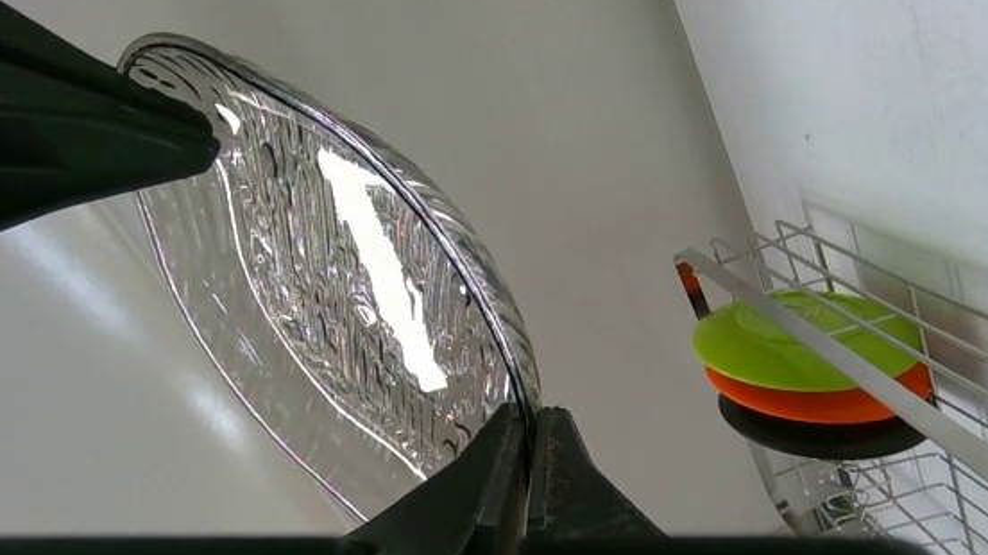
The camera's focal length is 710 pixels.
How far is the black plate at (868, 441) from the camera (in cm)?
44.9
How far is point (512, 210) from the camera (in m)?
0.681
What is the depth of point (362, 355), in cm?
19.8
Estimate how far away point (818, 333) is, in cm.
38.7
